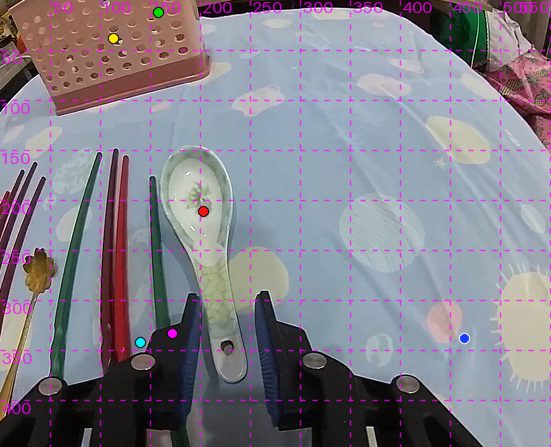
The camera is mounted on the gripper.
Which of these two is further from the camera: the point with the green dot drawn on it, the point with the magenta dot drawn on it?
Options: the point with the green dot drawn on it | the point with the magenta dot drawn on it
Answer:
the point with the green dot drawn on it
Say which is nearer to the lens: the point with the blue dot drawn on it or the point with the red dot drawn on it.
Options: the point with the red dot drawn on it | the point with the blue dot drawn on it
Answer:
the point with the blue dot drawn on it
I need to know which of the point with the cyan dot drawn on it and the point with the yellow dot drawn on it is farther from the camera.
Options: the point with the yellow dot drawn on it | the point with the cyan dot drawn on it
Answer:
the point with the yellow dot drawn on it
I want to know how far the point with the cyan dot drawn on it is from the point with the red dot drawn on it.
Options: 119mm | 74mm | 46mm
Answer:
74mm
